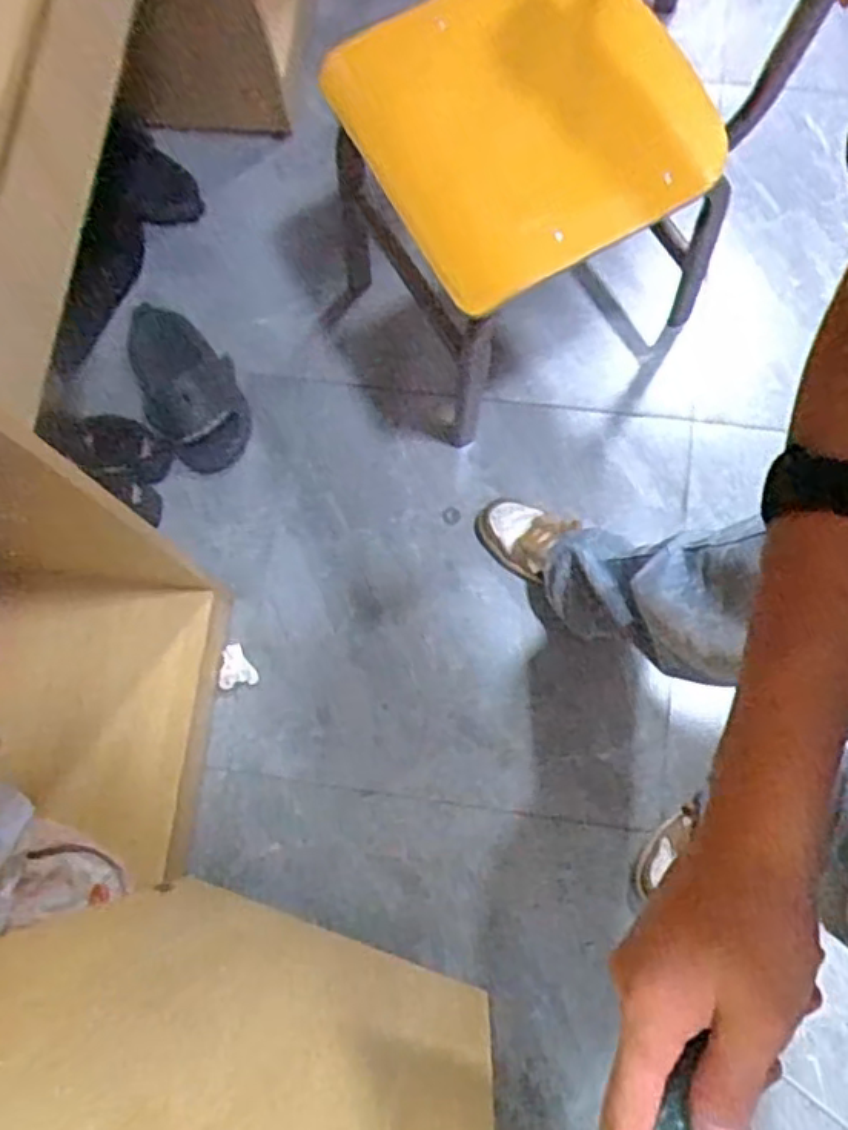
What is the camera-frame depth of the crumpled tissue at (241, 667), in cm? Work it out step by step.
Edges: (232, 643), (232, 691)
Actual span across the view ≈ 6.7 cm
Apparent span = 691 − 643 = 48 px
Focal length ≈ 890 px
Distance from the camera = focal length × actual span / apparent span = 890 × 6.7 / 48 = 124.2 cm
